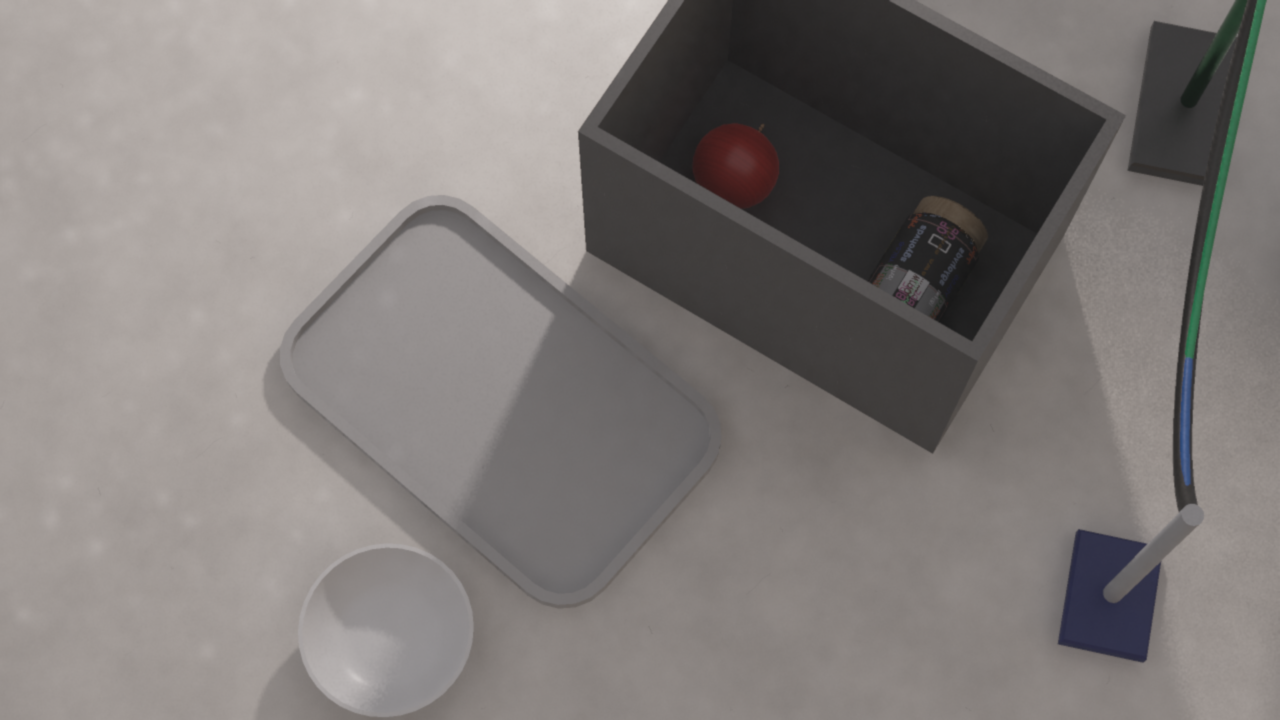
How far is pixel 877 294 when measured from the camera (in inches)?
53.94

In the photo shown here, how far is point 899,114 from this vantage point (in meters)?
1.573

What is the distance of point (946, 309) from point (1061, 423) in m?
0.121

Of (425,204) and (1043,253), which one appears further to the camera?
(425,204)

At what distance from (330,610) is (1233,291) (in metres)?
0.707

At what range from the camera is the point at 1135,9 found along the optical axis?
1.677 m

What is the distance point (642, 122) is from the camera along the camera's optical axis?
1514 millimetres

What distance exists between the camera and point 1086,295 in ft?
5.260

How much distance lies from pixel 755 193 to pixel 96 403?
50.9 centimetres

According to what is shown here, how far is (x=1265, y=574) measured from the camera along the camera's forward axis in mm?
1538

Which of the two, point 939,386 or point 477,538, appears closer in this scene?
point 939,386

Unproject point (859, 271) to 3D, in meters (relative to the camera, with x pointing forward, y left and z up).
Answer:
(1.606, -0.164, 0.066)

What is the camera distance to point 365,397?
157.6 cm

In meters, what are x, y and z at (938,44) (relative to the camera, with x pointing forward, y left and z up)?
(1.449, -0.202, 0.213)

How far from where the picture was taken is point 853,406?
157.4 centimetres

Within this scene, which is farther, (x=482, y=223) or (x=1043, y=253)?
(x=482, y=223)

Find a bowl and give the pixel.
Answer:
[385,630]

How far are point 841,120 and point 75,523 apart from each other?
2.112 feet
